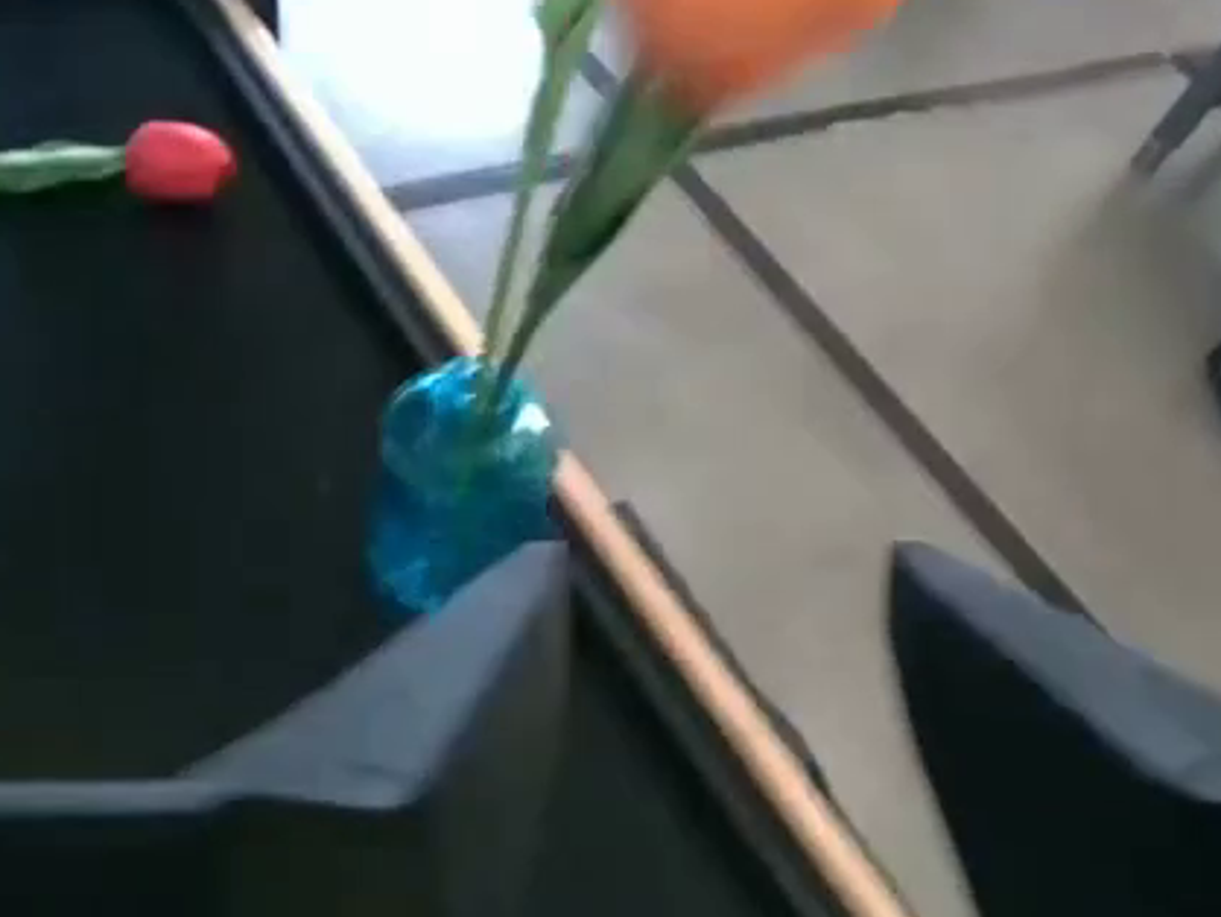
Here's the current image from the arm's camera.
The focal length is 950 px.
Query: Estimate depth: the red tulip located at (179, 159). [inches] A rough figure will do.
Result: About 17 in
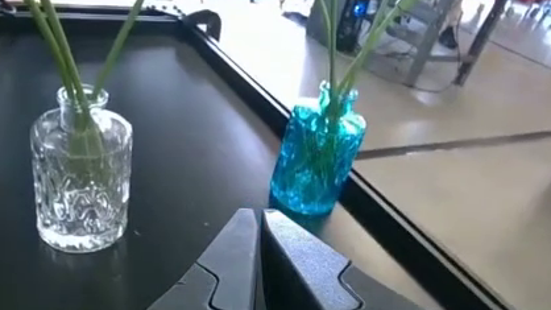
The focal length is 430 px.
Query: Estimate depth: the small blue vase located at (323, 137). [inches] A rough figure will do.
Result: About 13 in
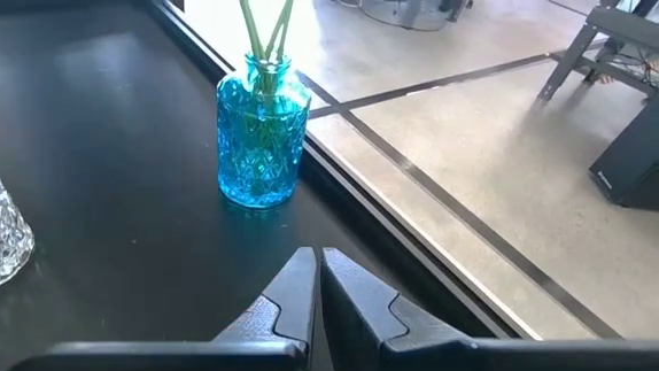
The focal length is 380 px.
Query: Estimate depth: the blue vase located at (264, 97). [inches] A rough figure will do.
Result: About 9 in
